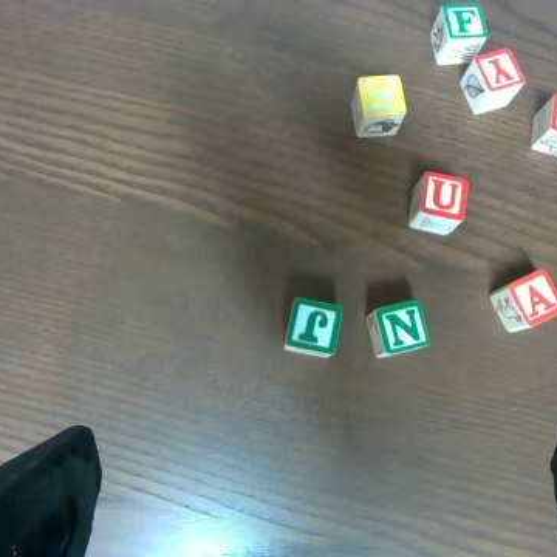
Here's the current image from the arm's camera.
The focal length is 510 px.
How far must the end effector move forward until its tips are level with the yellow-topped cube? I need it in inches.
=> 11.5 inches
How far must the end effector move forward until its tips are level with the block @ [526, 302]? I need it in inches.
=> 8.3 inches
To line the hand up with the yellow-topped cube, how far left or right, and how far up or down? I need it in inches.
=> 1.5 inches to the right / 1.1 inches up
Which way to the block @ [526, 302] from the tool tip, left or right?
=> right
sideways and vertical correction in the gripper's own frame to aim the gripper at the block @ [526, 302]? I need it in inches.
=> 5.2 inches to the right / 3.2 inches down
